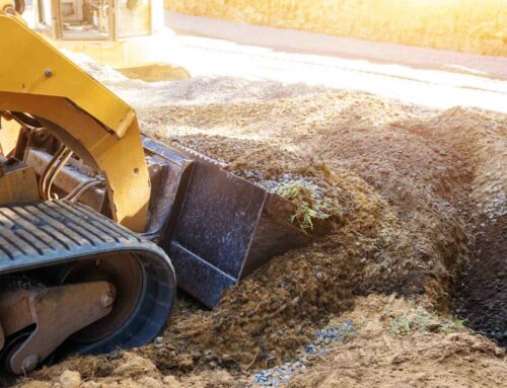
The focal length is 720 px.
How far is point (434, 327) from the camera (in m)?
3.373
